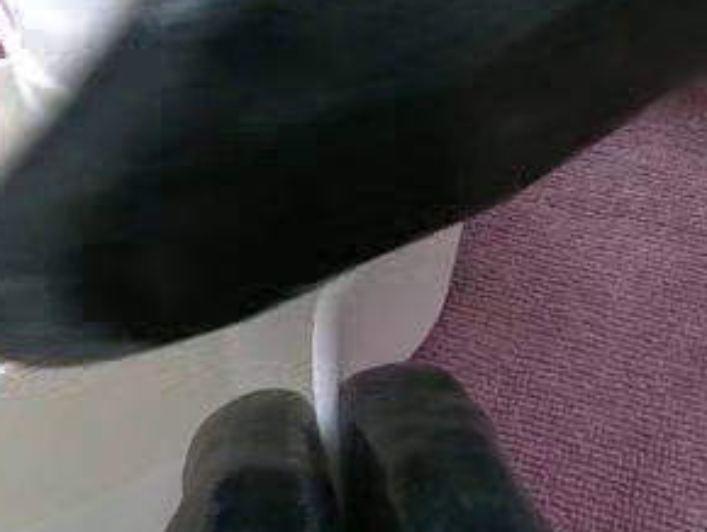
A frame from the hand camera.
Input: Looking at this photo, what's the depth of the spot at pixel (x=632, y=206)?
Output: The spot at pixel (x=632, y=206) sits about 7.8 in away.
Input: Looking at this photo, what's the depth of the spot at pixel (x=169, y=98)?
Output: The spot at pixel (x=169, y=98) sits about 2.4 in away.
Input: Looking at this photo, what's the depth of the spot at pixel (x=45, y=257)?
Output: The spot at pixel (x=45, y=257) sits about 2.5 in away.
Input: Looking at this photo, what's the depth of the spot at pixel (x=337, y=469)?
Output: The spot at pixel (x=337, y=469) sits about 3.3 in away.
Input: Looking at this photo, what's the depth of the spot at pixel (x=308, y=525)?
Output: The spot at pixel (x=308, y=525) sits about 2.6 in away.
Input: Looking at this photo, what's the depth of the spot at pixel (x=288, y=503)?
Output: The spot at pixel (x=288, y=503) sits about 2.7 in away.
